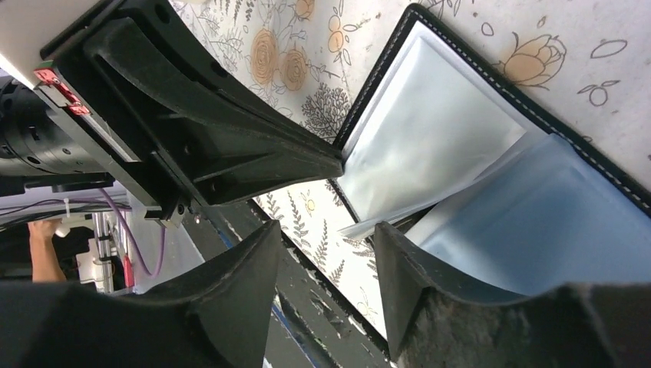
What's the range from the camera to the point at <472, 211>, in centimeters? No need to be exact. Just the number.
13
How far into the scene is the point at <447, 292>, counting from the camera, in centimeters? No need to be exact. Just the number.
7
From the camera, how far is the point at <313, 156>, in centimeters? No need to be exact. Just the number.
18
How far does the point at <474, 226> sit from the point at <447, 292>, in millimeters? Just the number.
67
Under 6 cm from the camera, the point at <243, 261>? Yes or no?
No.
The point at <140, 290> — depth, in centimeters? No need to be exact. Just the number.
75
